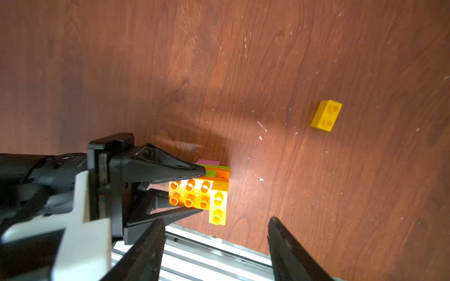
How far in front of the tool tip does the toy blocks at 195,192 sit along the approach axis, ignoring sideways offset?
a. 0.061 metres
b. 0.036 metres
a
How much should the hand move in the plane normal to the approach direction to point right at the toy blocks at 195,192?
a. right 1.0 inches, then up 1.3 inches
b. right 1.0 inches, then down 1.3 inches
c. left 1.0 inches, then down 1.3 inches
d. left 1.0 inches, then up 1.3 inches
c
